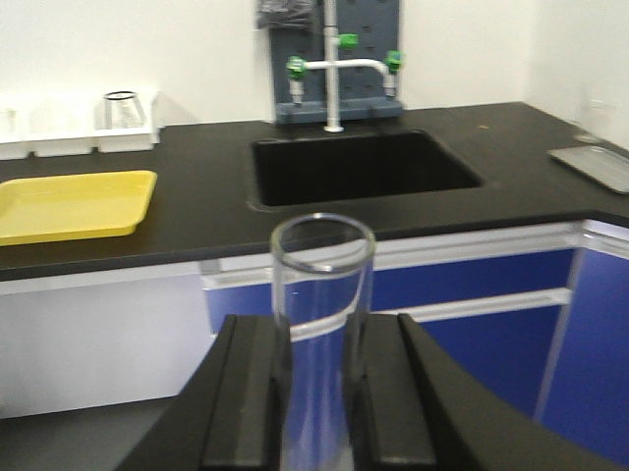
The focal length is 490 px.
Give me the range from the camera to the spot at [578, 259]. Report lengths in centimetres.
105 cm
camera to the spot at [5, 88] distance pls
Report lengths in centimetres.
137 cm
Check if the spot at [452, 56] is closer to camera than the spot at [568, 388]. (Y/N)
N
Estimate the true distance between the spot at [5, 88] and the spot at [568, 388]. Report lengths in centimetres.
169 cm
What's the distance to the spot at [169, 148] from the camera position in centimetres?
131 cm
Can you tell how far the spot at [601, 276] is from the camera in centimetres?
103 cm
